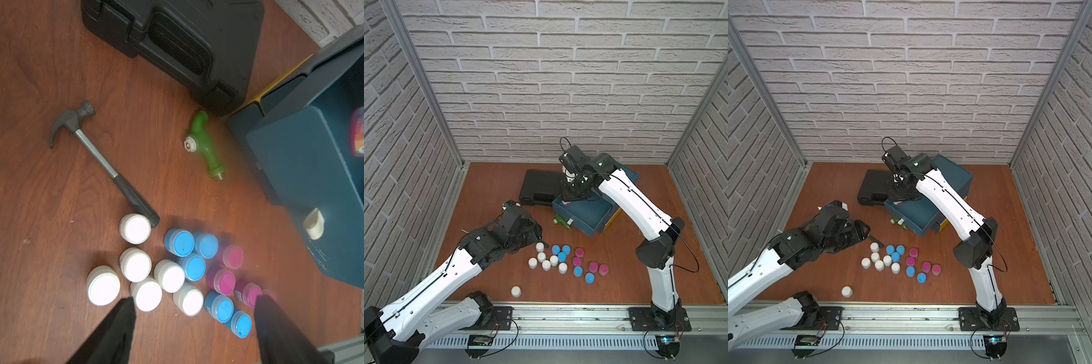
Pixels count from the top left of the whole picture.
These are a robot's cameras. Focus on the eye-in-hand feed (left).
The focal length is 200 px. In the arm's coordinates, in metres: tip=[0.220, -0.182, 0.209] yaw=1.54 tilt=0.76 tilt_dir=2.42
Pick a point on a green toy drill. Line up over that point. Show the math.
Green toy drill: pixel (205, 144)
Where the gripper would land: (116, 242)
Error right in the image: about 0.121 m
Error up in the image: about 0.133 m
Image right, in the arm's axes = (cos(yaw), sin(yaw)) = (cos(1.54), sin(1.54)) = (0.031, 1.000)
Image up, in the arm's axes = (-sin(yaw), cos(yaw)) = (-1.000, 0.031)
Move = error right * image right + error up * image up = 0.121 * (0.031, 1.000) + 0.133 * (-1.000, 0.031) = (-0.129, 0.125) m
New position = tip + move = (0.220, -0.182) + (-0.129, 0.125) = (0.091, -0.057) m
Length of the move = sqrt((-0.129)^2 + 0.125^2) = 0.180 m
Lined up already (within 0.02 m)? 0.180 >= 0.02, so no
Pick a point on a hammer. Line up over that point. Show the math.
Hammer: pixel (104, 161)
Where the gripper would land: (116, 242)
Error right in the image: about -0.020 m
Error up in the image: about 0.096 m
Image right, in the arm's axes = (cos(yaw), sin(yaw)) = (cos(1.54), sin(1.54)) = (0.031, 1.000)
Image up, in the arm's axes = (-sin(yaw), cos(yaw)) = (-1.000, 0.031)
Move = error right * image right + error up * image up = -0.020 * (0.031, 1.000) + 0.096 * (-1.000, 0.031) = (-0.097, -0.017) m
New position = tip + move = (0.220, -0.182) + (-0.097, -0.017) = (0.123, -0.199) m
Length of the move = sqrt((-0.097)^2 + (-0.017)^2) = 0.098 m
Lined up already (within 0.02 m)? 0.098 >= 0.02, so no
